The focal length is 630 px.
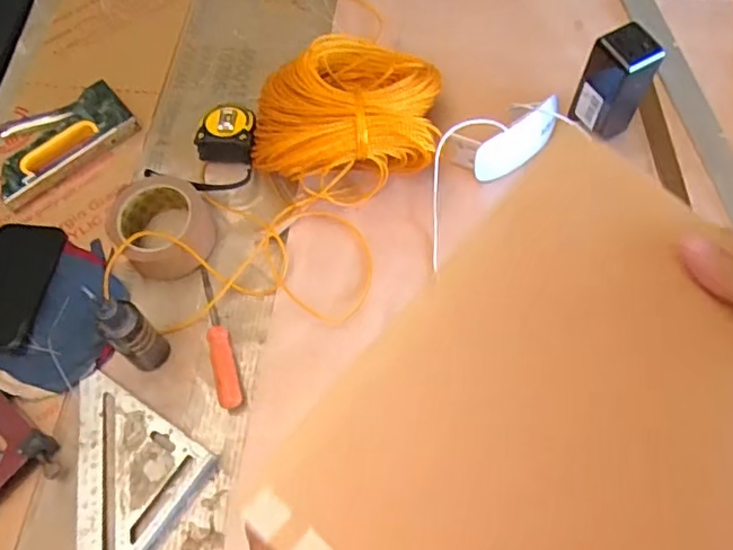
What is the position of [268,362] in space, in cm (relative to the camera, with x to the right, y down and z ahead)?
(-9.9, 8.9, 64.7)

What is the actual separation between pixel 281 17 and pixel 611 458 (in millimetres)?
715

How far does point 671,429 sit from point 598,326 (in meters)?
0.072

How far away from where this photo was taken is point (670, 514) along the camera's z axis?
362mm

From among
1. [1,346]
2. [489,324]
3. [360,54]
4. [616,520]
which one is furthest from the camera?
[360,54]

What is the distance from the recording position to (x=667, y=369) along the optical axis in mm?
375

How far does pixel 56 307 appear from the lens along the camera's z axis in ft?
2.208

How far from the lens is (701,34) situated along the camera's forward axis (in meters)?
0.827

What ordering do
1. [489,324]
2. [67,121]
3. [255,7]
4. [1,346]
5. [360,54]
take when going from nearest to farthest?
1. [489,324]
2. [1,346]
3. [360,54]
4. [67,121]
5. [255,7]

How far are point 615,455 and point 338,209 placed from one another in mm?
417

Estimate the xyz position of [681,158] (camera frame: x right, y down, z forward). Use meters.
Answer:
(0.361, -0.134, 0.728)

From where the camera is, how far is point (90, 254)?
2.330 feet

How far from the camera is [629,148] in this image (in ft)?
2.425

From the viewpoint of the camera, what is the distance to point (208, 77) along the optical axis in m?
0.822

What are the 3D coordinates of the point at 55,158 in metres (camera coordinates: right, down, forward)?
(-0.364, -0.137, 0.745)

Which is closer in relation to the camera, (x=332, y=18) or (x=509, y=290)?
(x=509, y=290)

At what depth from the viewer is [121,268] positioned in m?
0.706

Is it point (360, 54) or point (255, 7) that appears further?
point (255, 7)

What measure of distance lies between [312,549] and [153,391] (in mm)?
392

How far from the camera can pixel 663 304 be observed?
14.71 inches

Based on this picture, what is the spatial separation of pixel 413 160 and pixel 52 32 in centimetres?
53.0

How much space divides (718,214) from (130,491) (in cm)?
67.0

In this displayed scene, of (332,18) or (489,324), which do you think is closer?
(489,324)
